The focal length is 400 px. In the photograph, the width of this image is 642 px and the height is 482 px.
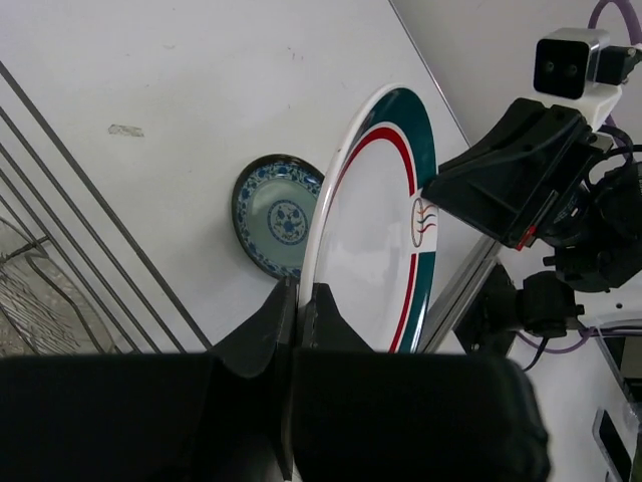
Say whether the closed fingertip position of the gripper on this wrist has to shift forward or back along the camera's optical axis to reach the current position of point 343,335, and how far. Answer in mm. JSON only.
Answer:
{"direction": "back", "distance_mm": 59}

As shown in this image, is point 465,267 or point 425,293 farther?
point 465,267

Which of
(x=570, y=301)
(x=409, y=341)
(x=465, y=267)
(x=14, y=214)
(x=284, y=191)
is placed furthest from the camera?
(x=465, y=267)

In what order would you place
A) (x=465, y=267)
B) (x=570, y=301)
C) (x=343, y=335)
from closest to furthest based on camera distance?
(x=343, y=335), (x=570, y=301), (x=465, y=267)

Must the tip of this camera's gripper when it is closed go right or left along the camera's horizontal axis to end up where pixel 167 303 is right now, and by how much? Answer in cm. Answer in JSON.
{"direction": "left", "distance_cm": 13.4}

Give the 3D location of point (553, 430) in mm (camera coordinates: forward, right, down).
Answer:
(684, 408, 326)

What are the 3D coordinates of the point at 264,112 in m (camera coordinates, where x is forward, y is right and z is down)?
(0.476, -0.069, -0.159)

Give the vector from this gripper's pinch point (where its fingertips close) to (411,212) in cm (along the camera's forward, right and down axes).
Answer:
(9.9, 6.3, -3.7)

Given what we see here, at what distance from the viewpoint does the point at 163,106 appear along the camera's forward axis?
1.312 feet

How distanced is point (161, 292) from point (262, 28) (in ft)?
1.192

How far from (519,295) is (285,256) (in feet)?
1.211

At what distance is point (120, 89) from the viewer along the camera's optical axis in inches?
14.89

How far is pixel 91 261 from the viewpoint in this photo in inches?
12.97

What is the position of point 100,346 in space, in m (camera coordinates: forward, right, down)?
(0.316, -0.178, 0.083)

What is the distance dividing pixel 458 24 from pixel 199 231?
0.632m

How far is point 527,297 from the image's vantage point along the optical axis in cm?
56.2

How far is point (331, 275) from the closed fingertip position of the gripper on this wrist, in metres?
0.038

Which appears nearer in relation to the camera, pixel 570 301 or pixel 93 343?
pixel 93 343

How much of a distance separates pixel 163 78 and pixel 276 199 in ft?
0.564

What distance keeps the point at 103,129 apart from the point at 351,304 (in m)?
0.300

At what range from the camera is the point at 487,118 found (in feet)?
2.529

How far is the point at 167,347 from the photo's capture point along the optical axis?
0.348 m

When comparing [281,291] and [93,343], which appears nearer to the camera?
[281,291]

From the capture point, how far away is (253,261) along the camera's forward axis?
0.418m

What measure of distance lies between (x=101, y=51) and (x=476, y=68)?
2.098ft

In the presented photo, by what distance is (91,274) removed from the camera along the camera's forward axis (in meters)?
0.327

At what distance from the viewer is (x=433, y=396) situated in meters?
0.032
